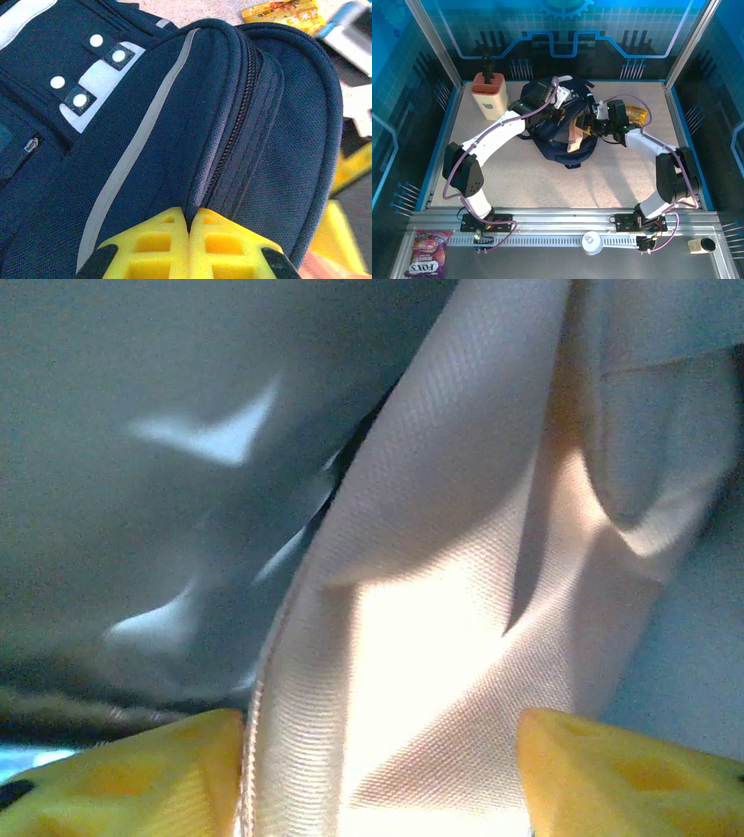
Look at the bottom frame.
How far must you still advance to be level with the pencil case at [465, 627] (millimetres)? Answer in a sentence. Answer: In the gripper's forward direction, the gap from the tips to the pencil case at [465, 627] measures 16 millimetres.
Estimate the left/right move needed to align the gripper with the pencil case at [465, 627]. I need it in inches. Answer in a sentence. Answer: The side-to-side move that centers the gripper on the pencil case at [465, 627] is 0.7 inches to the right.
